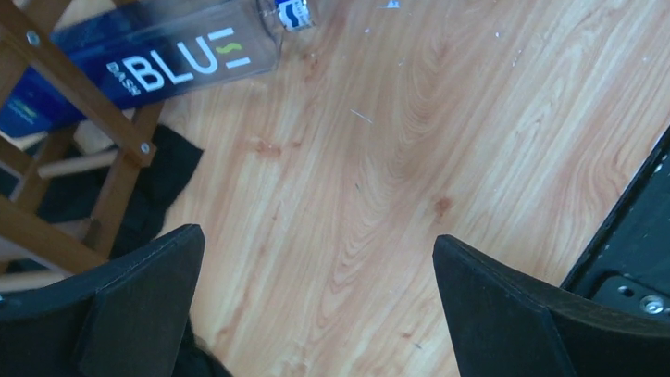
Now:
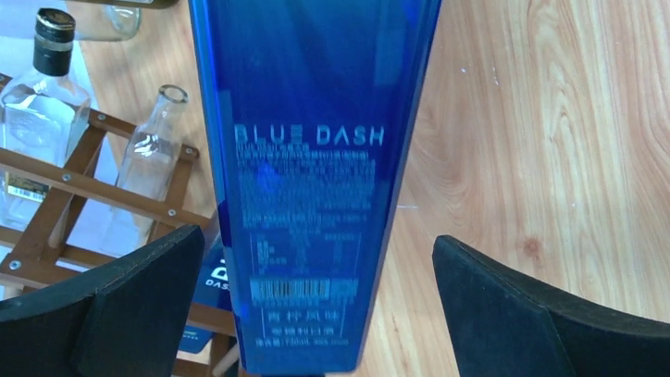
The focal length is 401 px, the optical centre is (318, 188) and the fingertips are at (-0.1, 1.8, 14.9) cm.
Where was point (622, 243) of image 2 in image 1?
[505, 232]
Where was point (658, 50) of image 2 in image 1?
[625, 117]
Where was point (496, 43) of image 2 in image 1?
[536, 33]
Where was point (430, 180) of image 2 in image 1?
[401, 107]
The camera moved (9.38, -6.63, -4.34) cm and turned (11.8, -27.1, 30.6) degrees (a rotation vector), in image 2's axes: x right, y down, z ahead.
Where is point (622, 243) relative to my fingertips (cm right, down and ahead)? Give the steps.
Same point in image 1: (505, 232)
Lens distortion: small
With the camera's turn undone = (505, 232) rotated by (-11.8, 27.1, -30.6) degrees = (853, 134)
Parallax in x = 853 - 622 = 231 px
Pixels from centre = 853 - 318 = 535 px
Depth = (focal length * move right - pixels from centre * move ahead) / parallax = (401 * 9.38 - 535 * (-4.34)) / 231 = (3761.38 - (-2321.9)) / 231 = 6083.28 / 231 = 26.3 cm
Right of the camera ≈ 20.2 cm
Down from the camera ≈ 3.6 cm
From the fingertips = (right, down, depth) - fingertips = (20.2, 3.6, 26.3) - (-0.1, 1.8, 14.9) = (20.3, 1.8, 11.4) cm
Would closing now pinch that exact spot? no
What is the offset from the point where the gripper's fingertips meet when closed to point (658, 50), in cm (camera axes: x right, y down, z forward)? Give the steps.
Same point in image 1: (625, 117)
Lens distortion: small
With the camera's turn undone = (625, 117) rotated by (-11.8, 27.1, -30.6) degrees = (937, -120)
Parallax in x = 937 - 658 = 279 px
Pixels from centre = 937 - 318 = 619 px
Depth = (focal length * move right - pixels from centre * move ahead) / parallax = (401 * 9.38 - 619 * (-4.34)) / 279 = (3761.38 - (-2686.46)) / 279 = 6447.84 / 279 = 23.1 cm
Right of the camera ≈ 19.9 cm
Down from the camera ≈ -8.1 cm
From the fingertips = (right, down, depth) - fingertips = (19.9, -8.1, 23.1) - (-0.1, 1.8, 14.9) = (20.0, -9.9, 8.2) cm
Would closing now pinch that exact spot? no
